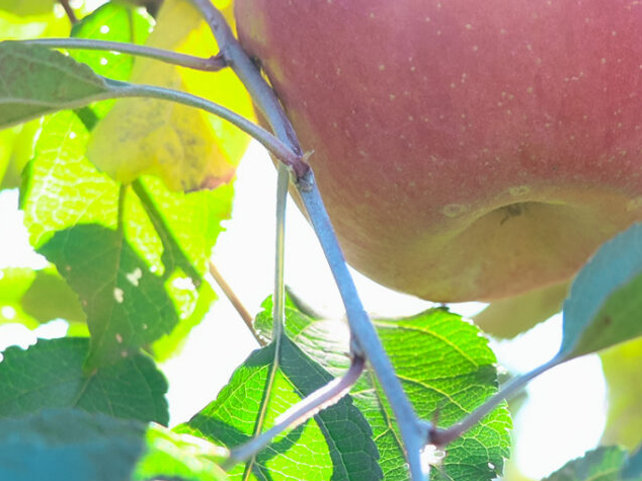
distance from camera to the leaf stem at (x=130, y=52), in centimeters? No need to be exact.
26 centimeters.
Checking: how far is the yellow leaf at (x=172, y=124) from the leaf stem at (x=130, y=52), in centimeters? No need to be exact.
4 centimeters.
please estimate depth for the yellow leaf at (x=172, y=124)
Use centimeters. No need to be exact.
30 centimeters.
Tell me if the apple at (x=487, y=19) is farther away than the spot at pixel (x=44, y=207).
No.
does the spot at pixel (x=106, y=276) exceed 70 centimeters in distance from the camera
No.
